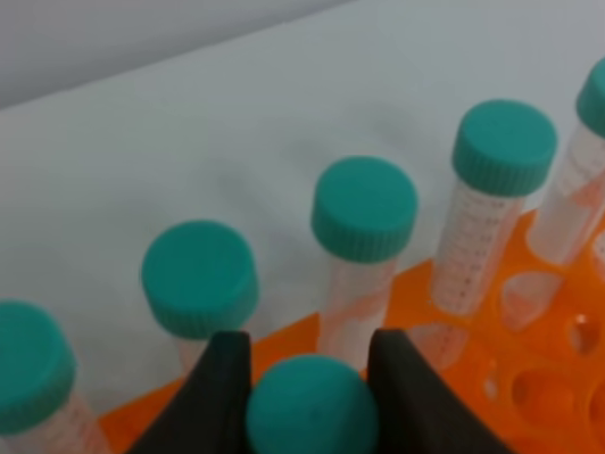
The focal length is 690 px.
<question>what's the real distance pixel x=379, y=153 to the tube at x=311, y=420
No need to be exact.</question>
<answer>Approximately 232 mm.</answer>
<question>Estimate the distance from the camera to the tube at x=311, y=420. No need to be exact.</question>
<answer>Approximately 100 mm.</answer>
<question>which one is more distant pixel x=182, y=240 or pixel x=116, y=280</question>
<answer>Pixel x=116, y=280.</answer>
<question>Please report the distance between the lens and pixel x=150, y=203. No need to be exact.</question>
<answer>Approximately 303 mm.</answer>
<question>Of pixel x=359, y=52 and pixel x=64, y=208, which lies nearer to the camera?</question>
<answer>Pixel x=64, y=208.</answer>
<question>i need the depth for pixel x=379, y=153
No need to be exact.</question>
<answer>Approximately 321 mm.</answer>
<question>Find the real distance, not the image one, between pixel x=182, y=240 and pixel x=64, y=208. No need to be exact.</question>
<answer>Approximately 187 mm.</answer>
